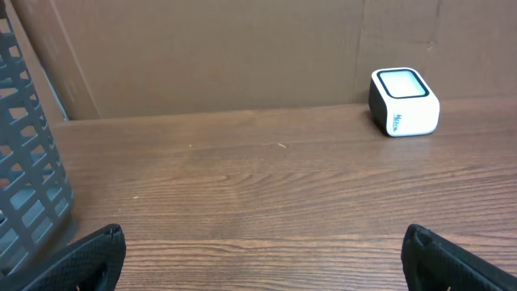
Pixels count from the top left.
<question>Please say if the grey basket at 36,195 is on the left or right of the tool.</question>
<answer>Confirmed: left.</answer>
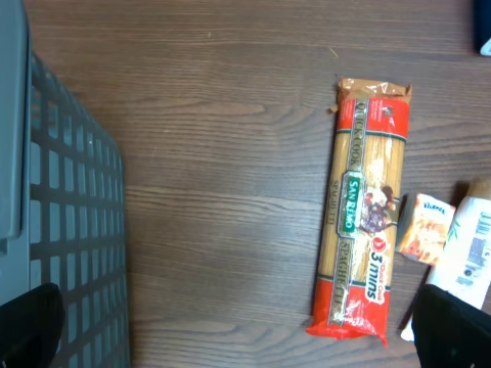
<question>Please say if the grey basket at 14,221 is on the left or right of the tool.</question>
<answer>Confirmed: left.</answer>
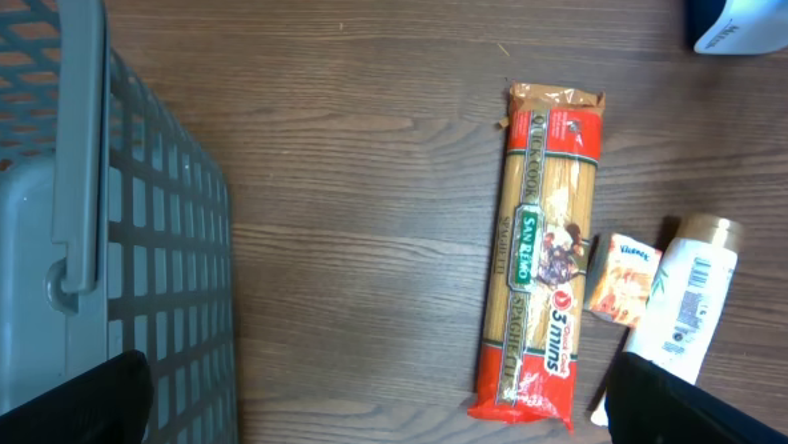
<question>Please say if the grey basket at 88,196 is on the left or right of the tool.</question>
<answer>Confirmed: left.</answer>
